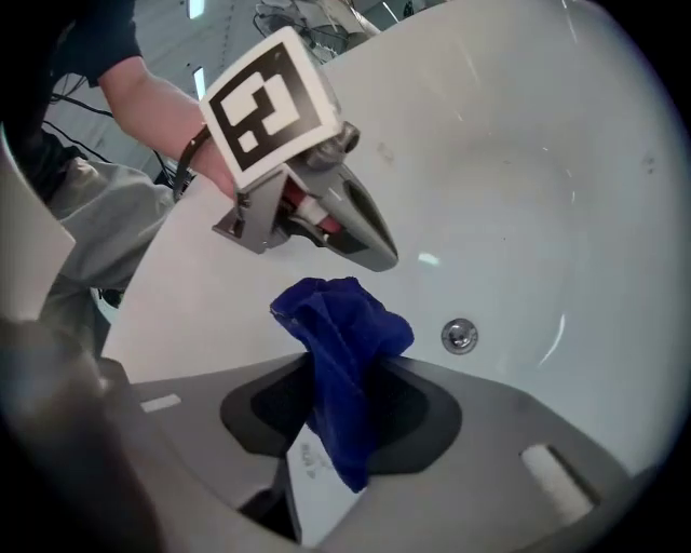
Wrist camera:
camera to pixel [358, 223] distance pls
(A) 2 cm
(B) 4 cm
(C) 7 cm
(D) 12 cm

D

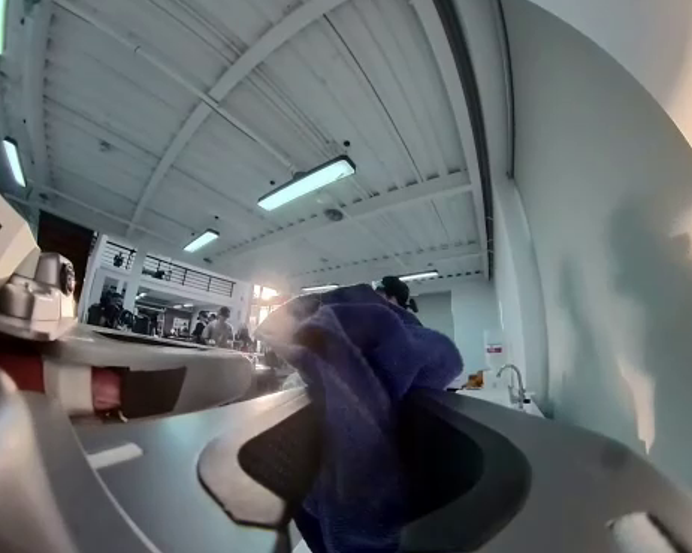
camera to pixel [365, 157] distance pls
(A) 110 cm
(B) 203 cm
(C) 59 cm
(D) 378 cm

B

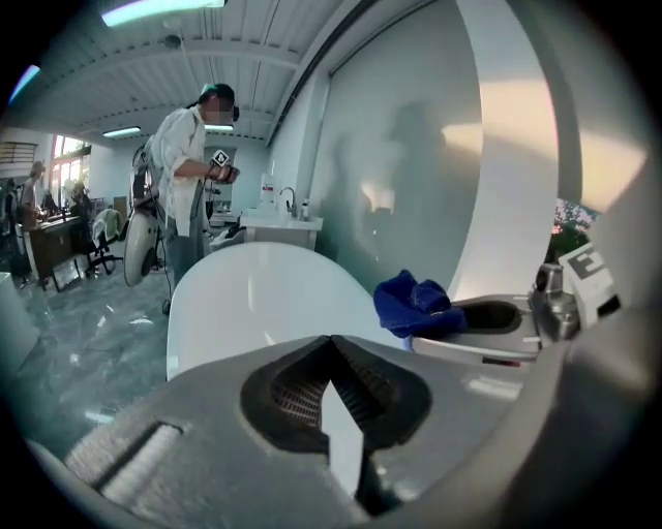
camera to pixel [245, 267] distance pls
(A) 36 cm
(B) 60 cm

B

